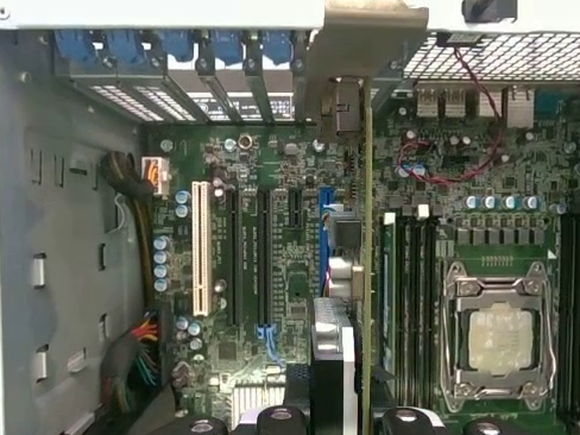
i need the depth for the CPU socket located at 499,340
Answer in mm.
303mm.
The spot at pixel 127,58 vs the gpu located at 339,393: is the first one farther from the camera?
Yes.
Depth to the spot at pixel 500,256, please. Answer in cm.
30.9cm.
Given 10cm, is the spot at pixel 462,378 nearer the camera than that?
No.
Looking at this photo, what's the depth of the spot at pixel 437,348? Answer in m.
0.309m.
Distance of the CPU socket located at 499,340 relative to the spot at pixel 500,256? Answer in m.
0.057m.
